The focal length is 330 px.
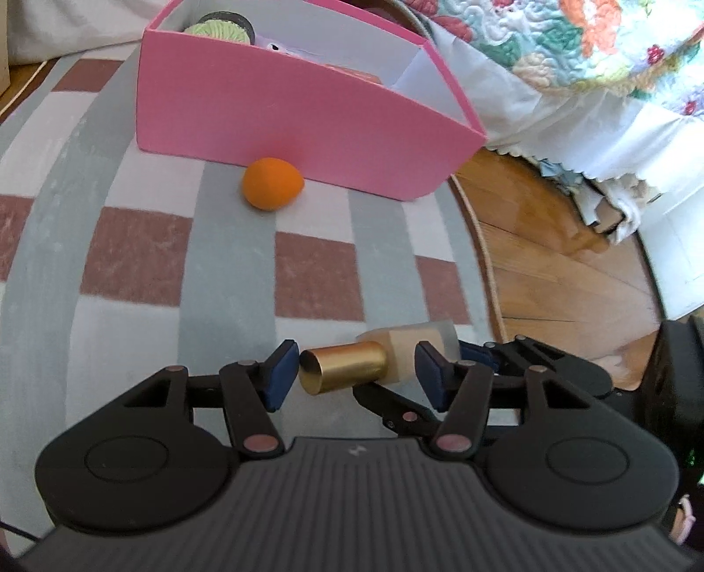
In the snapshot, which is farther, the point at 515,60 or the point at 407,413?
the point at 515,60

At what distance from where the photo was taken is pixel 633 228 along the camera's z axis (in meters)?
0.685

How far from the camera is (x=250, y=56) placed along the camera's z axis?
0.163m

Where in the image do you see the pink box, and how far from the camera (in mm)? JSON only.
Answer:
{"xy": [307, 128], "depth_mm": 226}

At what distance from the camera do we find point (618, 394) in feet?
0.430

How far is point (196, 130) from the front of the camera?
8.14 inches

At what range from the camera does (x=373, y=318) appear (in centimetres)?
24.7

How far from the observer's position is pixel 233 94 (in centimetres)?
18.6

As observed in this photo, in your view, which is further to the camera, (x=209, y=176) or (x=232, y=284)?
(x=209, y=176)

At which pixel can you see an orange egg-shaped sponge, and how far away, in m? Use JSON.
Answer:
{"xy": [272, 184], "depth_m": 0.219}

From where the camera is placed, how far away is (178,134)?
20.6cm

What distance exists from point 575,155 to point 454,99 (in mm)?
425

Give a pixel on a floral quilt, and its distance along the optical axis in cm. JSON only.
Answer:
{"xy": [572, 44], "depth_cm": 28.4}

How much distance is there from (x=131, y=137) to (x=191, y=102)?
0.077 m

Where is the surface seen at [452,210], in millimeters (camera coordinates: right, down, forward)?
(115, -73, 373)

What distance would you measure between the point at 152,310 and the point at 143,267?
30mm

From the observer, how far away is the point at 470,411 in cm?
6.8

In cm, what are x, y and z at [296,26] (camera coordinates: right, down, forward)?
(-6.7, -28.5, 29.9)

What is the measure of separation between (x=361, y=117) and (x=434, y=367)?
0.614 feet

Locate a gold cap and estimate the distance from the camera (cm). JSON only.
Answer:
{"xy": [343, 367], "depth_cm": 15.1}
